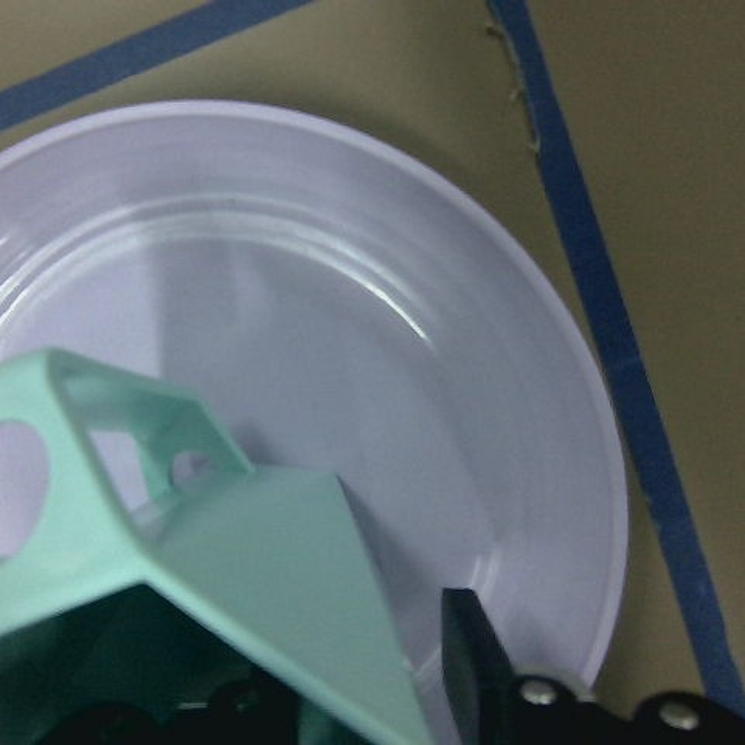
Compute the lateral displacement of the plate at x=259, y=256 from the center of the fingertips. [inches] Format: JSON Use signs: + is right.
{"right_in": -1.1}

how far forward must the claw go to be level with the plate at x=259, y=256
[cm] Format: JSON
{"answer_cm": 3.5}

